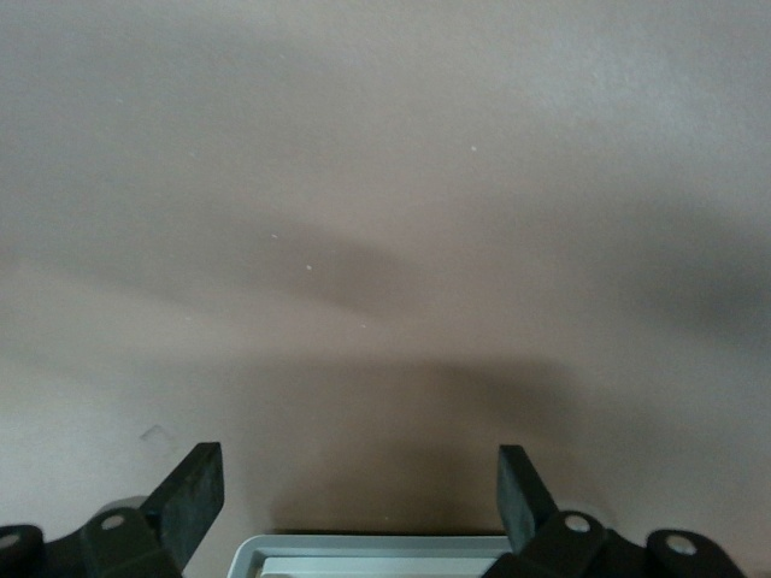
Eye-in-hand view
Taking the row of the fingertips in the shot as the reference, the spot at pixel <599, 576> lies below it.
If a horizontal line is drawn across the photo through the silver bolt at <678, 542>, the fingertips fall above it.
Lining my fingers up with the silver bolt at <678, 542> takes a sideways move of 71 mm right.
